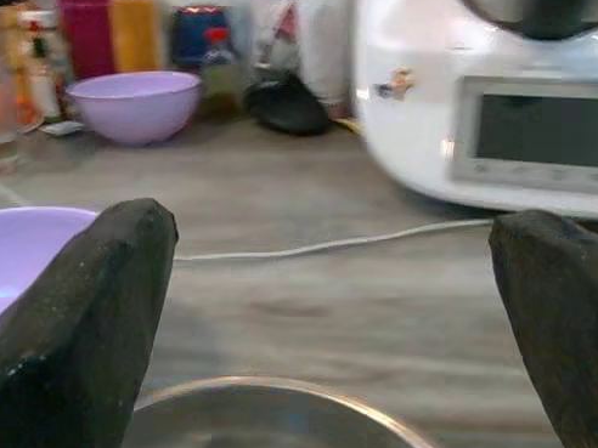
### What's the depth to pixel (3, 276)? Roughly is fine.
10 inches

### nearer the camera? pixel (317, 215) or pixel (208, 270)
Pixel (208, 270)

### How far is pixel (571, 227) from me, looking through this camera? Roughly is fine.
3 inches

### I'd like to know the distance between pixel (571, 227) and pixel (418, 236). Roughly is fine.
11 inches

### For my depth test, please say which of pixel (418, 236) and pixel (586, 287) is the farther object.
Pixel (418, 236)

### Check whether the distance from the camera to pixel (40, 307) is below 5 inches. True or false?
True

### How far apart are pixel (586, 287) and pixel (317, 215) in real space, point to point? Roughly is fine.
13 inches

